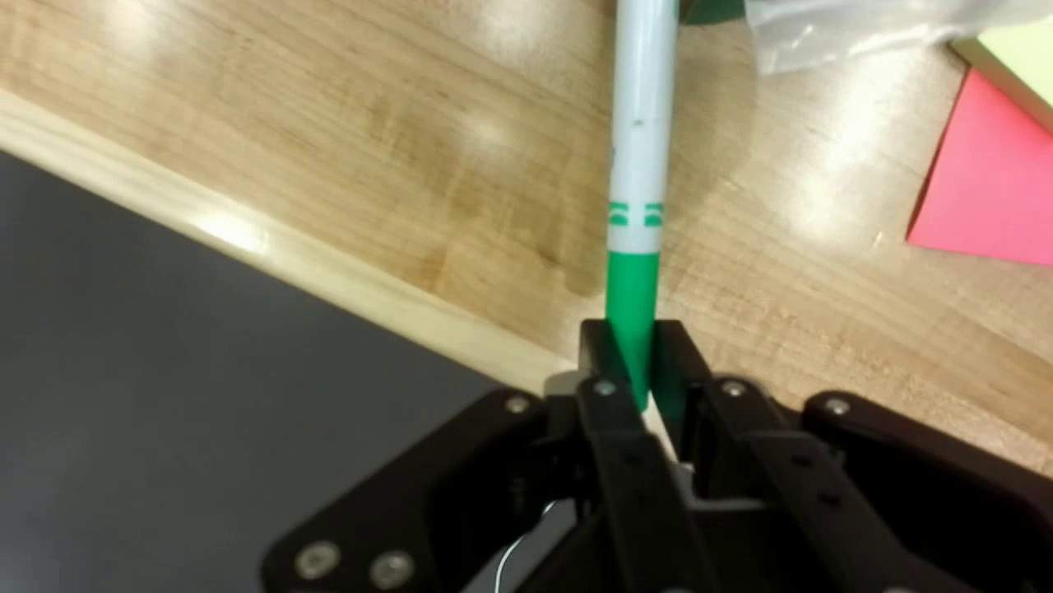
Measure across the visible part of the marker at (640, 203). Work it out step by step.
Physical size ≈ 1.4 cm
Edges: (610, 201), (663, 205)
Size in pixels = sqrt((663 - 610)^2 + (205 - 201)^2) = 53 px
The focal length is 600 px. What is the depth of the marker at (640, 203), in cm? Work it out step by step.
Distance from the camera = focal length * physical size / size in pixels = 600 * 1.4 / 53 = 15.8 cm
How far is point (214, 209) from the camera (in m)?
0.208
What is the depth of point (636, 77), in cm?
14.6
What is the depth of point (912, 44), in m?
0.183
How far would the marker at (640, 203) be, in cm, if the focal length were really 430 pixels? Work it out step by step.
Distance from the camera = focal length * physical size / size in pixels = 430 * 1.4 / 53 = 11.4 cm
